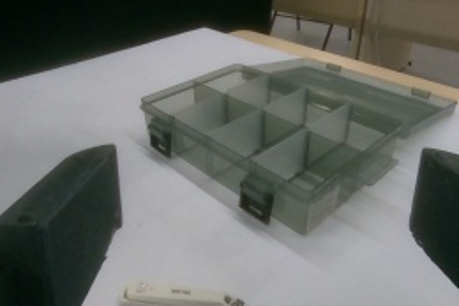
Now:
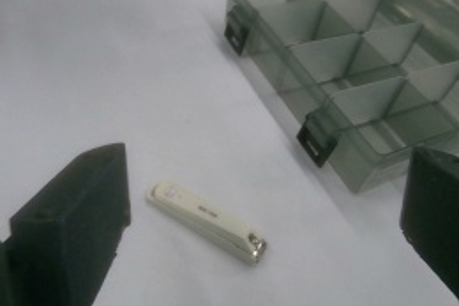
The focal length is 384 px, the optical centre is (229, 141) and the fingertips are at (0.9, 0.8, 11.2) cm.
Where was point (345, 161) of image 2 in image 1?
[285, 210]
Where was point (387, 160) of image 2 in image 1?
[316, 194]
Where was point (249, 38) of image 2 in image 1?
[173, 140]
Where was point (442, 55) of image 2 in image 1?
[331, 107]
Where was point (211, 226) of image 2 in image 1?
[188, 303]
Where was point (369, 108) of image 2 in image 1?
[291, 162]
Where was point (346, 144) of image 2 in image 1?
[282, 195]
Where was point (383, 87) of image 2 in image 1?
[294, 142]
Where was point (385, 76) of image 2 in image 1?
[293, 134]
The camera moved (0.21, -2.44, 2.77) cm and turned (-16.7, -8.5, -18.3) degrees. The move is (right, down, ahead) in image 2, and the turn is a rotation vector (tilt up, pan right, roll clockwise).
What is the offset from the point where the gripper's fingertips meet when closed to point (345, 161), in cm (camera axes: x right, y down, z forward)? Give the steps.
Same point in image 1: (285, 210)
Lens distortion: small
Corrected for the turn = (285, 210) rotated by (16.7, 8.5, 18.3) degrees = (336, 123)
Disparity in y = 123 - 161 = -38 px
Pixels from centre = 123 - 141 = -18 px
Depth = (focal length * move down - pixels from centre * move ahead) / disparity = (384 * (-2.44) - (-18) * 2.77) / (-38) = (-936.96 - (-49.86)) / (-38) = -887.1 / (-38) = 23.3 cm
Right of the camera = (x - centre x) * depth / focal length = (345 - 229) * 23.3 / 384 = 7.0 cm
Down from the camera = (y - centre y) * depth / focal length = (161 - 141) * 23.3 / 384 = 1.2 cm
From the fingertips = (right, down, depth) - fingertips = (7.0, 1.2, 23.3) - (0.9, 0.8, 11.2) = (6.1, 0.4, 12.1) cm
Between the fingers? no
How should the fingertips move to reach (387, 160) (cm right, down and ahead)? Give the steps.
Same point in image 1: (316, 194)
Lens distortion: small
Corrected for the turn = (316, 194) rotated by (16.7, 8.5, 18.3) degrees = (373, 118)
Disparity in y = 118 - 160 = -42 px
Pixels from centre = 118 - 141 = -23 px
Depth = (focal length * move down - pixels from centre * move ahead) / disparity = (384 * (-2.44) - (-23) * 2.77) / (-42) = (-936.96 - (-63.71)) / (-42) = -873.25 / (-42) = 20.8 cm
Right of the camera = (x - centre x) * depth / focal length = (387 - 229) * 20.8 / 384 = 8.6 cm
Down from the camera = (y - centre y) * depth / focal length = (160 - 141) * 20.8 / 384 = 1.0 cm
From the fingertips = (right, down, depth) - fingertips = (8.6, 1.0, 20.8) - (0.9, 0.8, 11.2) = (7.7, 0.2, 9.6) cm
Between the fingers? no
